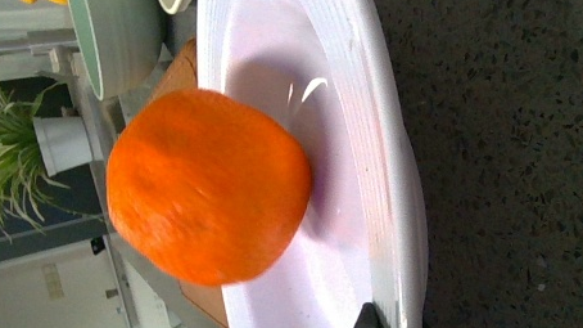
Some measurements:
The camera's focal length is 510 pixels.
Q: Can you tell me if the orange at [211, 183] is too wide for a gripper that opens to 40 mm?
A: yes
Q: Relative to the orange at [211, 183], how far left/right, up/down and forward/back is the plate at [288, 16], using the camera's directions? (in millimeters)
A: 23 right; 54 up; 8 forward
